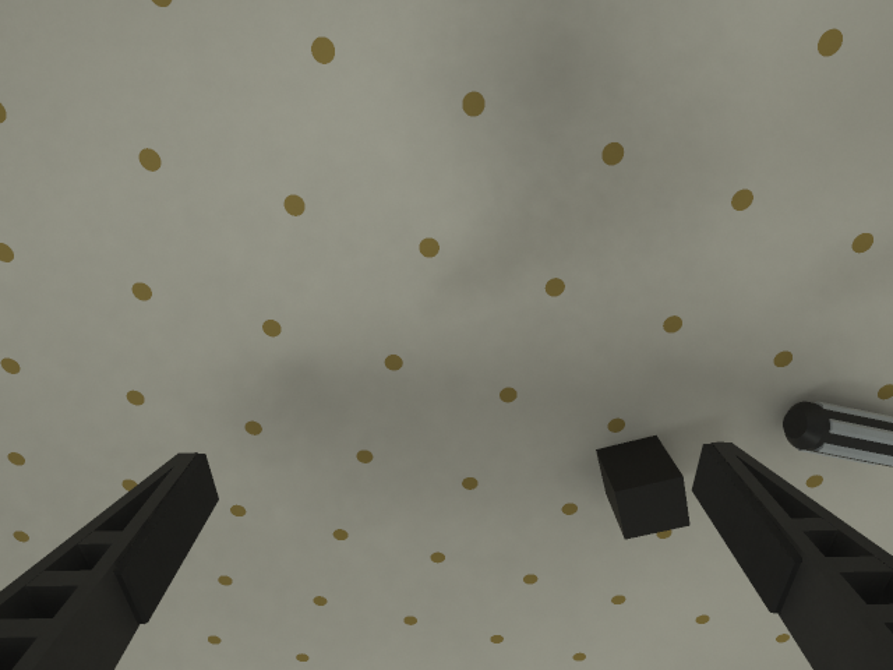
Q: State the distance between the gripper fingertips and the block at (643, 487).
A: 7.9 cm
Q: Distance and direction, both horizontal and vertical, from the gripper's aim to the point at (560, 517)?
A: right by 4.3 cm, down by 7.1 cm
Q: I need to center on the point at (127, 90). Shift left or right?
A: left
Q: Work out how much the end effector should move sideways and vertically to point at the point at (230, 299).
A: left by 6.9 cm, up by 1.9 cm
Q: What's the along-axis gap between the gripper tips and the point at (230, 299)?
A: 5.8 cm
Q: How far is it, along the gripper's heading, from the fingertips to the point at (560, 517)?
A: 5.6 cm
